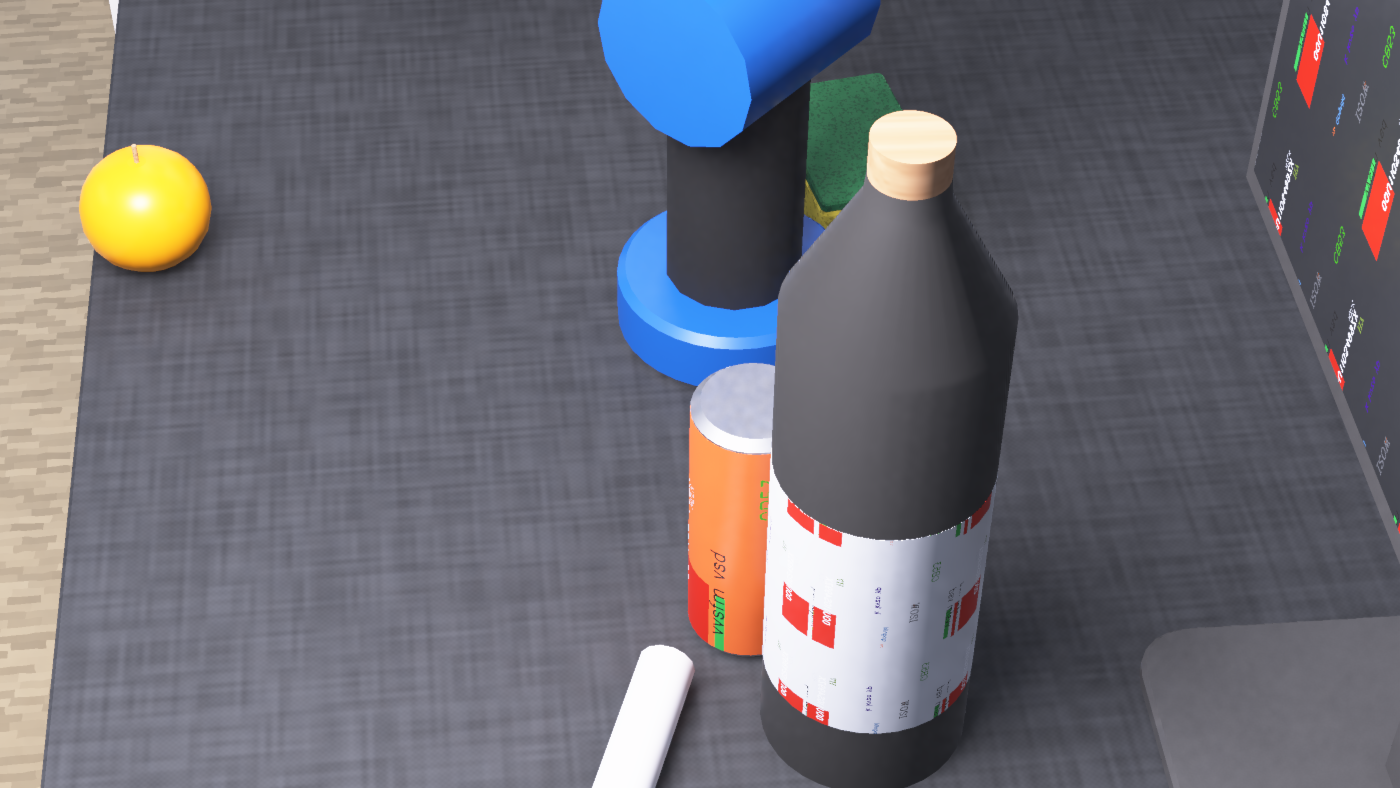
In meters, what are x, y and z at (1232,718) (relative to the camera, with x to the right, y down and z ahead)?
(0.227, 0.138, 1.041)

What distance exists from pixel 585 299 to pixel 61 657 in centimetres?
32.6

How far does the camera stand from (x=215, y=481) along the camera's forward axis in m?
1.150

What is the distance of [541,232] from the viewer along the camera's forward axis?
1.284 metres

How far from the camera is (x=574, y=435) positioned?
3.854ft

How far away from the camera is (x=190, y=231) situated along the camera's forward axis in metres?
1.232

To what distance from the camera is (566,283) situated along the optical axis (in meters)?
1.255

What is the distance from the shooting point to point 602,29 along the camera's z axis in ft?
3.618

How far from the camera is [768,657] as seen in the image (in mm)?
1010

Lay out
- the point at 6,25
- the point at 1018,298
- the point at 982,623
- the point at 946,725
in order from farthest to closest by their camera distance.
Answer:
the point at 6,25 > the point at 1018,298 > the point at 982,623 > the point at 946,725

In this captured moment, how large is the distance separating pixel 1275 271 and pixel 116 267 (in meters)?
0.599

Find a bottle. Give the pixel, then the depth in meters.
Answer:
(883, 471), 0.890 meters

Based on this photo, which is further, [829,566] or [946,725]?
[946,725]

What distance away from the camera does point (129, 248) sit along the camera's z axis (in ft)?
4.012

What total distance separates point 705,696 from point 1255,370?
1.130 feet

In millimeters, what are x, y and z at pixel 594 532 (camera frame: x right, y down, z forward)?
(-49, 64, 1129)

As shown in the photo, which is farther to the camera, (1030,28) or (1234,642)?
(1030,28)

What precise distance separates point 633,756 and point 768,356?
0.251 meters
